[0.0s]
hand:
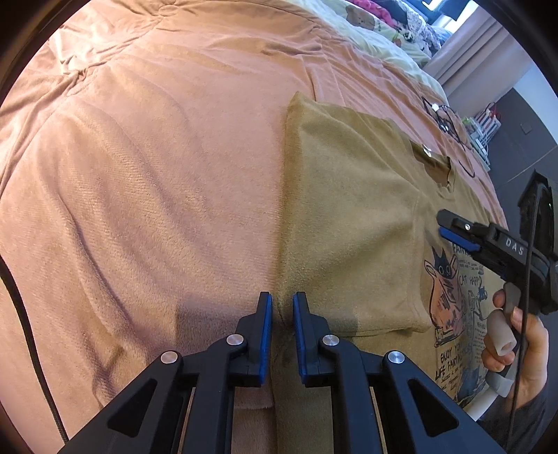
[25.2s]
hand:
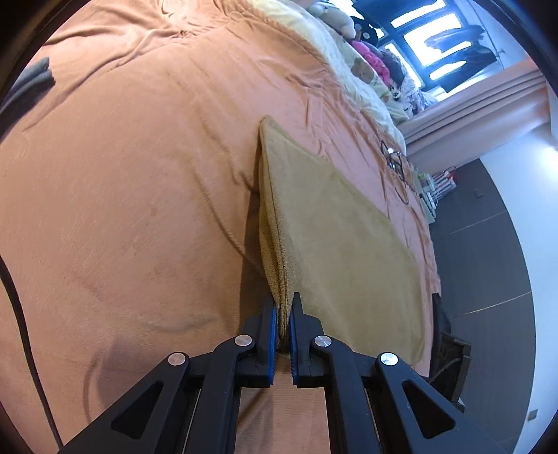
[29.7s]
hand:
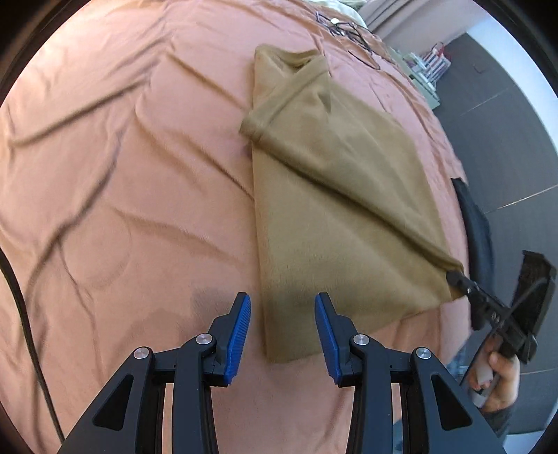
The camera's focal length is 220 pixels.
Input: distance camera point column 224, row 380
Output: 2.4 in.
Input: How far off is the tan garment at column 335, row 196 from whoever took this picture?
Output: 7.0 in.
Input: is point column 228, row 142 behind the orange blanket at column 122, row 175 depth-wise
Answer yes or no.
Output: Yes.
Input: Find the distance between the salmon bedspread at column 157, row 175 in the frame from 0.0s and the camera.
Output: 4.9 in.
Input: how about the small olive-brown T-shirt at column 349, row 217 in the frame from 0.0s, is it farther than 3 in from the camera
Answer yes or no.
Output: Yes.
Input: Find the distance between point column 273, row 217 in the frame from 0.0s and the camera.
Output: 5.6 in.
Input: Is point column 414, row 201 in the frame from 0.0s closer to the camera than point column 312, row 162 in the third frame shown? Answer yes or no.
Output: No.
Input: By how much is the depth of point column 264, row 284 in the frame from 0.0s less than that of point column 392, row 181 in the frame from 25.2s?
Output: 21.7 in.
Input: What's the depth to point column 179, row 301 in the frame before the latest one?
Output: 5.8 in.
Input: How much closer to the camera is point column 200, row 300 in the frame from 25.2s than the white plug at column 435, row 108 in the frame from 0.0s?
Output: 11.1 in.
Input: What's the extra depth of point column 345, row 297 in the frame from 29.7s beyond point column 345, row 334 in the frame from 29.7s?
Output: 3.0 in.
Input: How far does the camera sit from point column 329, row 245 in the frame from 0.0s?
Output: 5.5 in.
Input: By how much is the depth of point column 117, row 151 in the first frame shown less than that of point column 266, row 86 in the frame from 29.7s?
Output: 2.3 in.
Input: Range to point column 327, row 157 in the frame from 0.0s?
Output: 6.9 in.
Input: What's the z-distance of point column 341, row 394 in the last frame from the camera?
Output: 5.7 in.
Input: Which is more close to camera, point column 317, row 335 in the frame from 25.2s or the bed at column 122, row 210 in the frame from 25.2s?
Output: Point column 317, row 335 in the frame from 25.2s.
